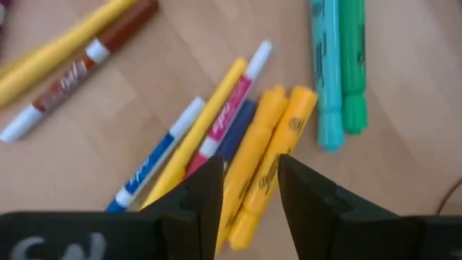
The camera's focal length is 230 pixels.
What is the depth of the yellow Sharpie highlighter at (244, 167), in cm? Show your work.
Real span ≈ 1.6 cm
Edge pixels: (232, 162), (254, 172)
Apparent span = √((254 − 232)² + (172 − 162)²) = 24 px
Distance = focal length × real span ÷ apparent span = 230 × 1.6 ÷ 24 = 15.3 cm
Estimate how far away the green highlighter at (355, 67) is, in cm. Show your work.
Real span ≈ 1.6 cm
Edge pixels: (341, 67), (365, 67)
Apparent span = 365 − 341 = 24 px
Distance = focal length × real span ÷ apparent span = 230 × 1.6 ÷ 24 = 15.3 cm
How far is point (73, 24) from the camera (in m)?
0.16
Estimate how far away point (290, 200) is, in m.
0.09
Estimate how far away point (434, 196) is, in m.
0.19
